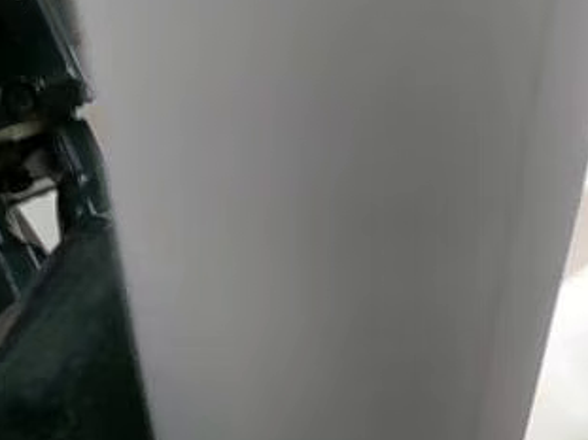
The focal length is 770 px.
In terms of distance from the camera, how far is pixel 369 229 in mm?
61

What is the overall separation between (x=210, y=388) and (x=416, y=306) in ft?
0.065

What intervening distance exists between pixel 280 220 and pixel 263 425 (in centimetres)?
2.1

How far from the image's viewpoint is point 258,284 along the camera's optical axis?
0.063m

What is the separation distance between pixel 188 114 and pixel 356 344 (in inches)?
0.92

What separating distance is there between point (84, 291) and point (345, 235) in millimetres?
27

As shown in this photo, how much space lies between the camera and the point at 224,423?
0.236 ft

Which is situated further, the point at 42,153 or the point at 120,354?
the point at 42,153

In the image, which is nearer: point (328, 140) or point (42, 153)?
point (328, 140)

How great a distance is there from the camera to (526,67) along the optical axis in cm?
5.8

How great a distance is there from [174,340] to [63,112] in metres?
0.088

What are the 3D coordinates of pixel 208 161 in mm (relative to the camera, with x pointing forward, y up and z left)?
(61, 5, 7)

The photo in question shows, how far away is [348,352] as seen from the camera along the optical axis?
65 millimetres

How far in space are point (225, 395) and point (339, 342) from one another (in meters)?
0.012

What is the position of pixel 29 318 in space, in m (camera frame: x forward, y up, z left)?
(0.072, -0.009, 0.023)

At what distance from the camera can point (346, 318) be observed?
6.4 centimetres

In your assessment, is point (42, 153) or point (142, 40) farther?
point (42, 153)

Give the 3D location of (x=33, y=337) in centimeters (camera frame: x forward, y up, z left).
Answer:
(7.0, -1.0, 2.2)

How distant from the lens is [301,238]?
0.201 feet

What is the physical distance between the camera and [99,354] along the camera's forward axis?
7.0 cm

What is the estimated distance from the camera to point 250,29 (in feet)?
0.182
